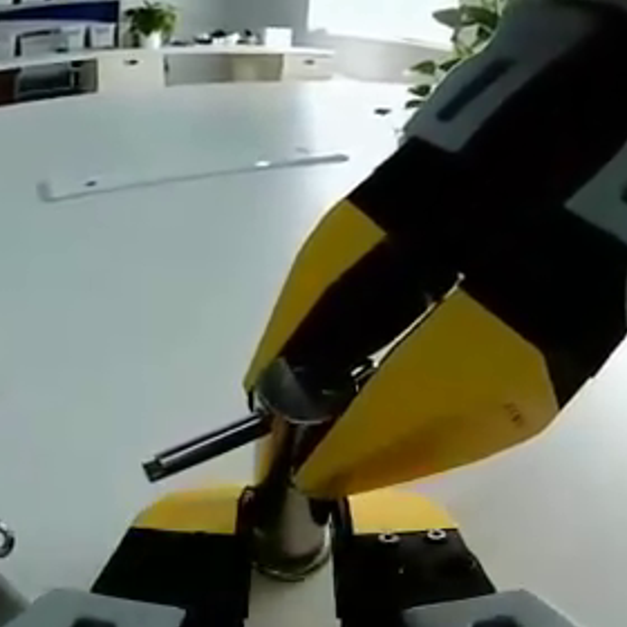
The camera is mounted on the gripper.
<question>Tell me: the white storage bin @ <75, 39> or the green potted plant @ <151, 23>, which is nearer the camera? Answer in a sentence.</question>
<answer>Out of the white storage bin @ <75, 39> and the green potted plant @ <151, 23>, closest to the camera is the green potted plant.</answer>
